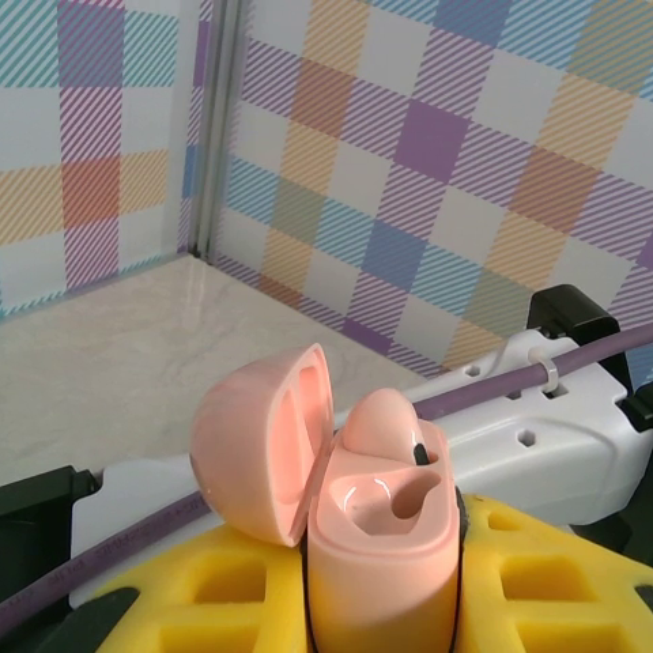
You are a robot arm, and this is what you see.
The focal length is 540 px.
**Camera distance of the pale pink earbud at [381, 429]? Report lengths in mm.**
86 mm.

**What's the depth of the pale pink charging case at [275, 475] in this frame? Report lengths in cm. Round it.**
7 cm.

